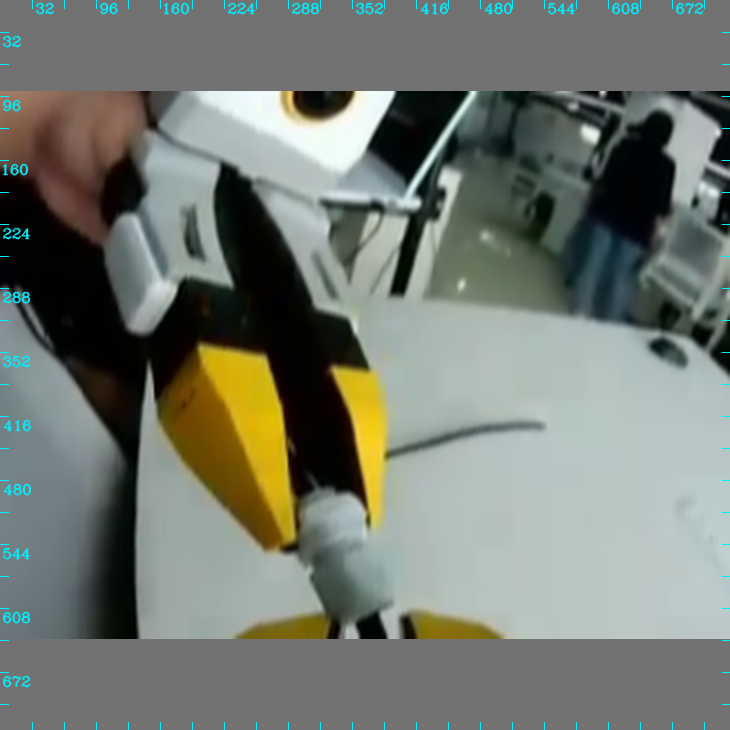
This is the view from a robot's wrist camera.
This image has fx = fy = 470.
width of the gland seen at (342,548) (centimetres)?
1.7 cm wide.

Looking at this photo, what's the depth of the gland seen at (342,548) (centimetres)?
Looks like 10.8 cm.

